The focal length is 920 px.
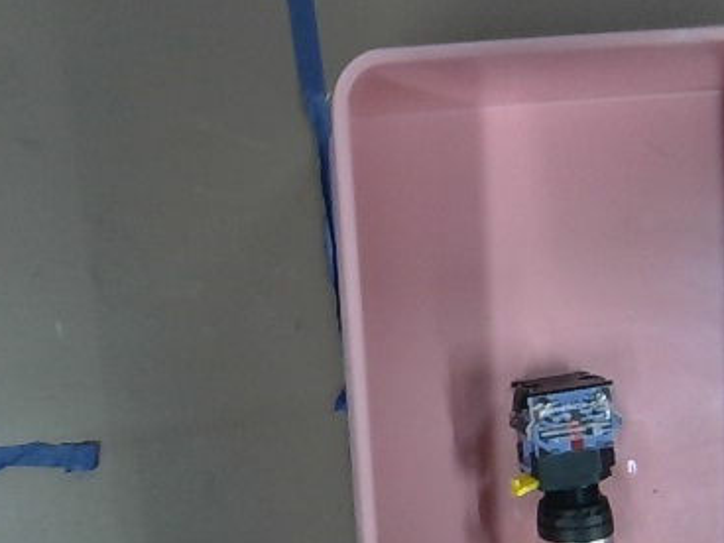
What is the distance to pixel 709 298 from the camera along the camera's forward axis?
0.380m

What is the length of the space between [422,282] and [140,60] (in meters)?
0.136

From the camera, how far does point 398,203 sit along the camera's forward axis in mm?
358

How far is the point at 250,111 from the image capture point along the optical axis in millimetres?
351

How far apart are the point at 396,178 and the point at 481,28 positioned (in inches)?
2.59

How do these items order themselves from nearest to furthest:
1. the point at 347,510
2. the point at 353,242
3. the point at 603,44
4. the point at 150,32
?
the point at 603,44
the point at 353,242
the point at 150,32
the point at 347,510

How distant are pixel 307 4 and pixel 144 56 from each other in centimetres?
6.4

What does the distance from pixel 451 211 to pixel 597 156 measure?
6.2 centimetres

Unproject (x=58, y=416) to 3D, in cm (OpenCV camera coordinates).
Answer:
(-11.9, 5.6, 35.1)

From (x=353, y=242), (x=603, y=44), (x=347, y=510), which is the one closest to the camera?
(x=603, y=44)

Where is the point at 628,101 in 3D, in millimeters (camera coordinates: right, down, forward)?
(104, -67, 369)

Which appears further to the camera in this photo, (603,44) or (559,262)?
(559,262)

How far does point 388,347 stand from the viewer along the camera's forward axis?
361 millimetres

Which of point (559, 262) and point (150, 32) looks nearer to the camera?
point (150, 32)

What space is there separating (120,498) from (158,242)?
10.3 centimetres

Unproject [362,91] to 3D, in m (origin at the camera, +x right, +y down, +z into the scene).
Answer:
(0.000, -0.059, 0.307)

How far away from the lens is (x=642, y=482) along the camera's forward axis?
0.382 m

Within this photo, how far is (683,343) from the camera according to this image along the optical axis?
380 millimetres

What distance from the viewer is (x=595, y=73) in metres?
0.326

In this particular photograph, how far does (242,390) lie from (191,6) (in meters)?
0.147

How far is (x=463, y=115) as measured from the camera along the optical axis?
0.360 meters

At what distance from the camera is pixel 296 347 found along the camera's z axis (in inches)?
14.18

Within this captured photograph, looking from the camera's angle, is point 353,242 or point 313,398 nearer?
point 353,242
